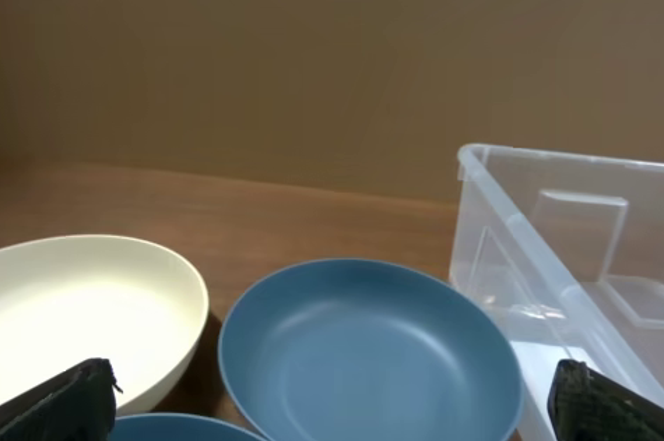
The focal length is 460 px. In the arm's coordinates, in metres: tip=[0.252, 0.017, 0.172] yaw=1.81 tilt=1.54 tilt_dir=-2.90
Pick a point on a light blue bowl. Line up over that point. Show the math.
Light blue bowl: at (369, 362)
Where the gripper would land: below the image
Error right in the image ≈ 0.046 m
Error up in the image ≈ 0.192 m
Image right, in the arm's axes = (cos(yaw), sin(yaw)) = (cos(1.81), sin(1.81)) = (-0.237, 0.972)
Image up, in the arm's axes = (-sin(yaw), cos(yaw)) = (-0.972, -0.237)
Move = error right · image right + error up · image up = 0.046 · (-0.237, 0.972) + 0.192 · (-0.972, -0.237) = (-0.198, -0.001) m
Target = tip + move = (0.252, 0.017) + (-0.198, -0.001) = (0.054, 0.016) m
Distance to move = √((-0.198)² + (-0.001)²) = 0.198 m
Lined up already (within 0.02 m)? 0.198 ≥ 0.02, so no
